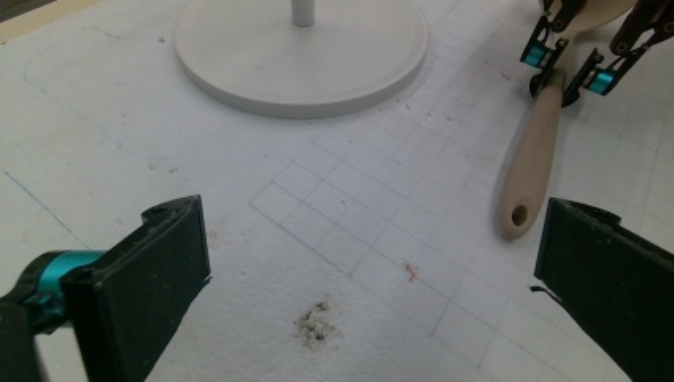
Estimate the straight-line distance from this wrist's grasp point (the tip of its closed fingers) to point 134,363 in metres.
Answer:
0.07

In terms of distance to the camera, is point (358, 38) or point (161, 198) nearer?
point (161, 198)

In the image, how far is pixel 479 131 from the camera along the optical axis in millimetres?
238

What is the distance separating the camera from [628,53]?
21.9cm

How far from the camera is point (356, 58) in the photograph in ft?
0.87

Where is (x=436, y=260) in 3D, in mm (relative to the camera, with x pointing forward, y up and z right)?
(183, -37, 52)

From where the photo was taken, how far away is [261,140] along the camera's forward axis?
0.23 meters

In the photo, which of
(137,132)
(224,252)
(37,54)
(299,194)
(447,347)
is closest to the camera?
(447,347)

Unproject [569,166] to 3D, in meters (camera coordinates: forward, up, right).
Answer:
(0.223, 0.016, 0.151)

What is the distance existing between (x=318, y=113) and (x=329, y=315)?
13.4 centimetres

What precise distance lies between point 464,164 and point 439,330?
0.349 feet

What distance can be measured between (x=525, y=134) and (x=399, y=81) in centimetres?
9.3

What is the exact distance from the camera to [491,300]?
172mm

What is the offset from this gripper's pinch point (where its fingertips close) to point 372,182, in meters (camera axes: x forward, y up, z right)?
(0.097, 0.013, 0.012)

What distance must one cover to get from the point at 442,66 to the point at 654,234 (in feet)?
0.59

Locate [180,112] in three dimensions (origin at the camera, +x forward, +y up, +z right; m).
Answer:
(0.240, 0.055, -0.109)

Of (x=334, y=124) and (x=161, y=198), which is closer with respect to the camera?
(x=161, y=198)

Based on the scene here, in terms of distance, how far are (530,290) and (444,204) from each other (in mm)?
62

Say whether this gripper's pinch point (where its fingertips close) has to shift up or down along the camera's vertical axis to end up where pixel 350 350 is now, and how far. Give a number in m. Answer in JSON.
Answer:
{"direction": "down", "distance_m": 0.065}

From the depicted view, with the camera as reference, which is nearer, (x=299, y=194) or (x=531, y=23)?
(x=299, y=194)

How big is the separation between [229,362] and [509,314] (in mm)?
134

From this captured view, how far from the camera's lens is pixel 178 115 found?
23.8 centimetres

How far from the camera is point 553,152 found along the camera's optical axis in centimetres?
21.8

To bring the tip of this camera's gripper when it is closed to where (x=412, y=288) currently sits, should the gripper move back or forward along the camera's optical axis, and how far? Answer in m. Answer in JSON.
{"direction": "forward", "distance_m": 0.060}

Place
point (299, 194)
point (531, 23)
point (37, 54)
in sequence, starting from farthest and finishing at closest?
point (531, 23)
point (37, 54)
point (299, 194)

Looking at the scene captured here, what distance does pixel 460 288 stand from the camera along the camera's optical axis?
0.573ft

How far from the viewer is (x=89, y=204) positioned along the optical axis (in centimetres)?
19.5
